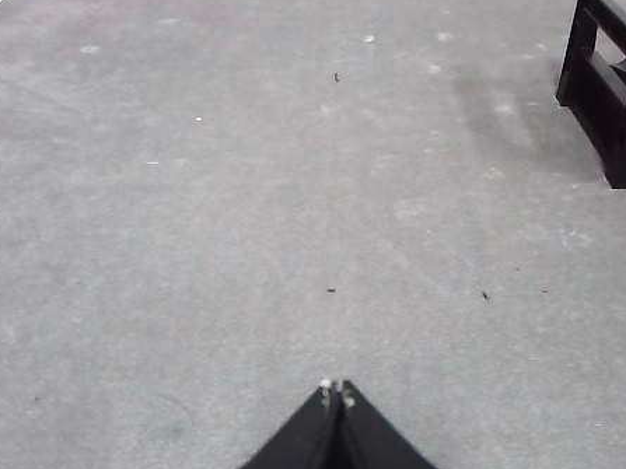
Which object lies further away from the lens, pixel (27, 403) or pixel (562, 220)? Return JSON.
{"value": "pixel (562, 220)"}

is pixel (369, 214) further away than 0.69 m from cam
Return JSON.
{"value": false}

distance from camera to pixel (38, 462), in m? Return JSON.
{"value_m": 0.236}

How far off is pixel (137, 216) from whoever took this picture, in m? Return JSON.
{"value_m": 0.360}

Report the point-to-point distance between pixel (586, 217) and pixel (27, 403). [m] Return JSON.
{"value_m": 0.292}

How far away does pixel (450, 363) sit from the point where this was shot, in m? Return JSON.
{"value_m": 0.268}

how far pixel (137, 216) from pixel (450, 363)
[m] Return JSON.
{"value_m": 0.193}

